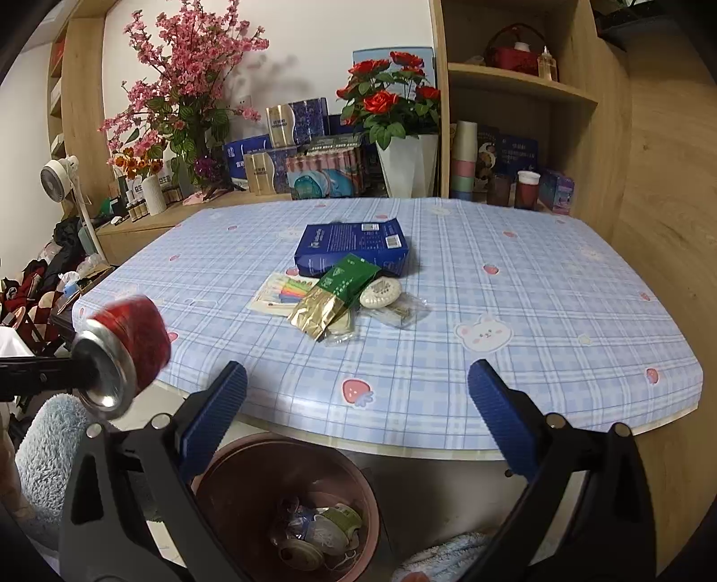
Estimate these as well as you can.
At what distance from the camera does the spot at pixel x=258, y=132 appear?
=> roughly 101.4 cm
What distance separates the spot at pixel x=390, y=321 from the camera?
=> roughly 29.9 cm
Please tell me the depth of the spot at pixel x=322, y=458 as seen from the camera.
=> roughly 35.2 cm
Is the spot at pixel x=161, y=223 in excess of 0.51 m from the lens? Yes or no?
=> yes
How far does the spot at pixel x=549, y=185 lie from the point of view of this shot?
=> roughly 66.1 cm
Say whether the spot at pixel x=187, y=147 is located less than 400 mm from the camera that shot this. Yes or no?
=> no
